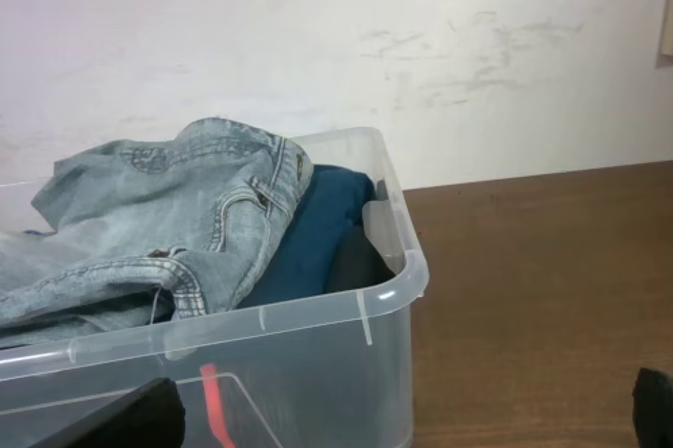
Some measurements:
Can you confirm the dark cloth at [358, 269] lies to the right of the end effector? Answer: No
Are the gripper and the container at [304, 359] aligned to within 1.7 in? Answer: No
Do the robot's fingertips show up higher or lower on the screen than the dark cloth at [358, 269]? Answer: Lower
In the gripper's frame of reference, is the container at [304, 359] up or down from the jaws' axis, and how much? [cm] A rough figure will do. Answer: 7 cm down
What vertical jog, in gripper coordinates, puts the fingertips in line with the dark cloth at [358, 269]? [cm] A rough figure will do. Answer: 6 cm down
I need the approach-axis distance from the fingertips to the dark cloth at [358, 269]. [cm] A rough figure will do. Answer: 17 cm
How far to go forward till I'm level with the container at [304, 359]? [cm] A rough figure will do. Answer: 9 cm
